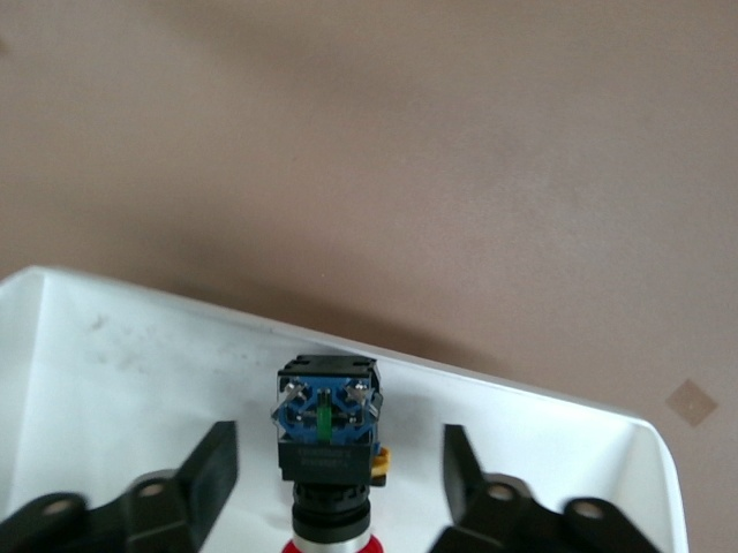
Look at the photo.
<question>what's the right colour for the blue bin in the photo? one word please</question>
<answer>white</answer>
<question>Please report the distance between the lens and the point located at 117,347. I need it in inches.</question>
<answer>8.3 inches</answer>
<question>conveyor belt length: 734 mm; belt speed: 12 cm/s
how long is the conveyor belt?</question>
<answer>734 mm</answer>
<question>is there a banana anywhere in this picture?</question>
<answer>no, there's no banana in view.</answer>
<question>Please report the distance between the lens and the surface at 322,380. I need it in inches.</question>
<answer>6.3 inches</answer>
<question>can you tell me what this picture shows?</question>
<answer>two black gripper fingers are on either side of a black and blue switch-like part with a red end, over a white container on a brownish surface.</answer>
